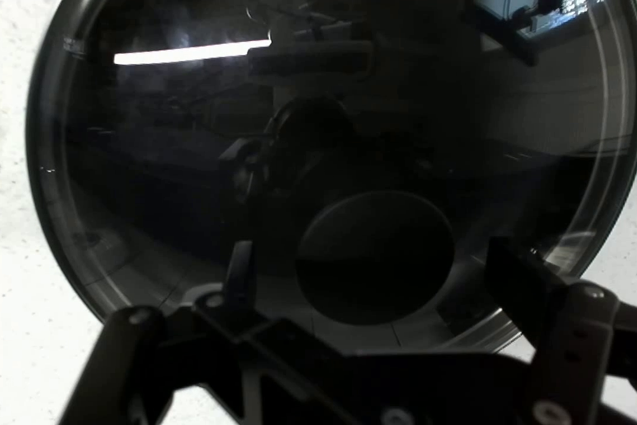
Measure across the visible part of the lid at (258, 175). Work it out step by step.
Real size ~ 27.8 cm
Opposite edges: (30, 175), (633, 175)
Size in pixels = 633 - 30 = 603 px
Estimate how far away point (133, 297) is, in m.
0.236
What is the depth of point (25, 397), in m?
0.330
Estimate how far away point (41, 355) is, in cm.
31.2
